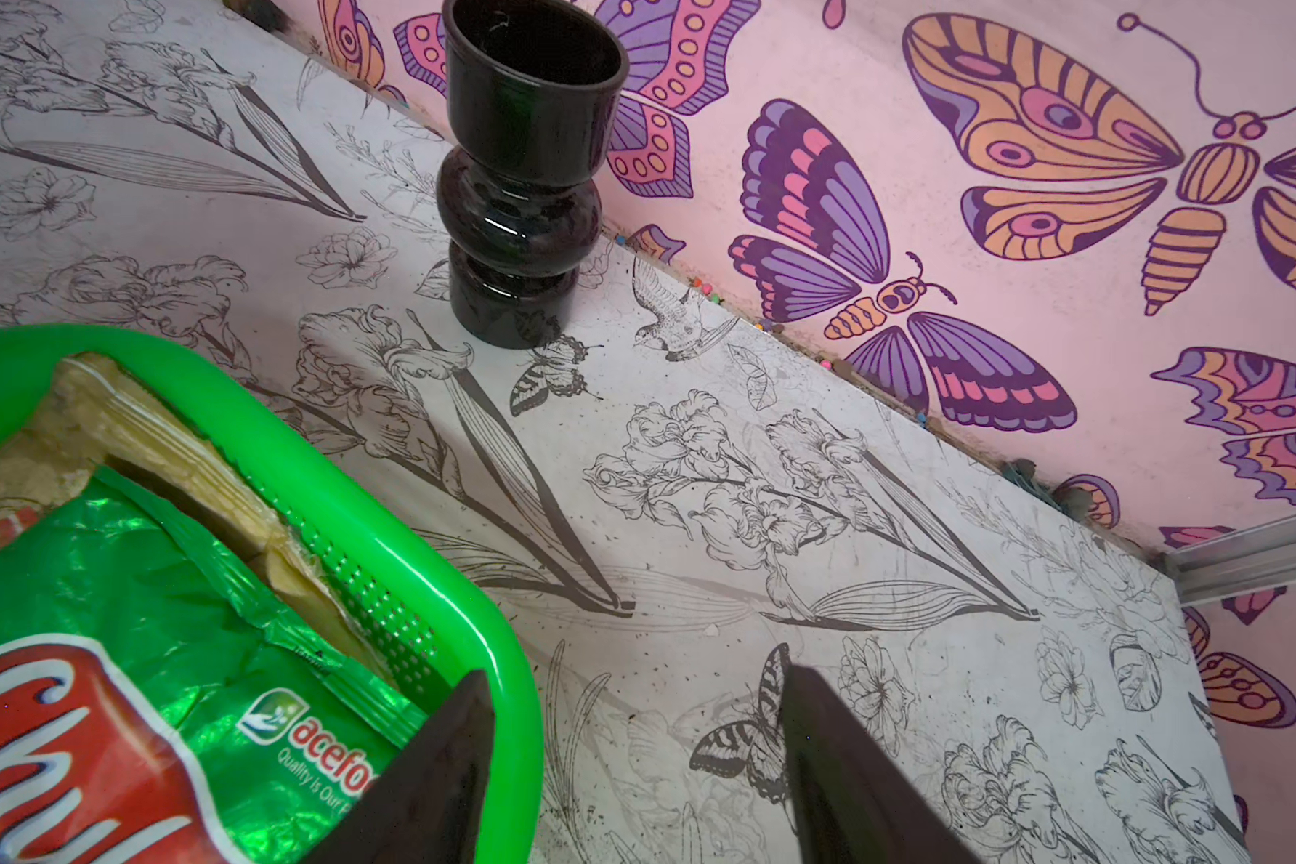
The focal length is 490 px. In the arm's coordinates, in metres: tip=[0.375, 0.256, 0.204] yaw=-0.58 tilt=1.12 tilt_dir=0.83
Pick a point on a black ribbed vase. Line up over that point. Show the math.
Black ribbed vase: at (521, 180)
Going straight down, the gripper lands at: (527, 762)
Offset right in the image ≈ -0.054 m
Offset up in the image ≈ 0.239 m
Image right, in the arm's axes = (cos(yaw), sin(yaw)) = (cos(-0.58), sin(-0.58)) = (0.836, -0.548)
Image up, in the arm's axes = (-sin(yaw), cos(yaw)) = (0.548, 0.836)
Move = offset right * image right + offset up * image up = -0.054 * (0.836, -0.548) + 0.239 * (0.548, 0.836) = (0.086, 0.229) m
New position = tip + move = (0.375, 0.256) + (0.086, 0.229) = (0.461, 0.485) m
Distance to move = sqrt(0.086^2 + 0.229^2) = 0.245 m
Lined up before the move (within 0.02 m)? 0.245 >= 0.02, so no
